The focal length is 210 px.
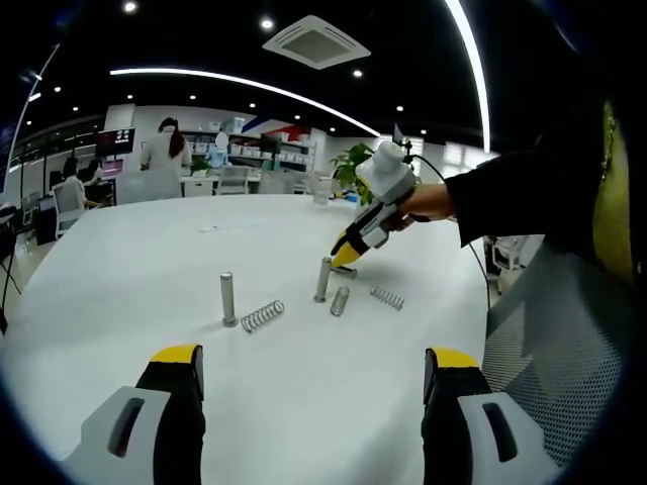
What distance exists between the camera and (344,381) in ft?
0.513

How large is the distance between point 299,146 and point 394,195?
21.307 ft

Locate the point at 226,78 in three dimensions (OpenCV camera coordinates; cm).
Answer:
(-160.0, -302.0, 256.6)

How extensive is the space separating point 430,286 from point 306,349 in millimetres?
275

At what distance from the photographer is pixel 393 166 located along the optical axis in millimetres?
260

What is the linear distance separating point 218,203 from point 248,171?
2.398 meters

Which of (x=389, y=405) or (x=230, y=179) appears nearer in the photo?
(x=389, y=405)

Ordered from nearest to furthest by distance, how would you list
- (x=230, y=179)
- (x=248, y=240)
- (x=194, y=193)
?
(x=248, y=240) < (x=194, y=193) < (x=230, y=179)

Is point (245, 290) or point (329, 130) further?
point (329, 130)

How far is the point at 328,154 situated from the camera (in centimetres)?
652.3

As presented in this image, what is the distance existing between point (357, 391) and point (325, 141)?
23.742 feet

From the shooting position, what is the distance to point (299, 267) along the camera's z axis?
1.178 ft

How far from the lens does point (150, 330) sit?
15.7 centimetres

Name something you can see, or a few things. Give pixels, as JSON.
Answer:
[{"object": "green plant", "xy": [354, 162]}]

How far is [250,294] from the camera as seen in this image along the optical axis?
26.1cm

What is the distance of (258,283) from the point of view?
0.289 metres

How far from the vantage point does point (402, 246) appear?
0.582 meters

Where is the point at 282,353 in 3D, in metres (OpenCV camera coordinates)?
(-0.033, 0.094, 0.179)
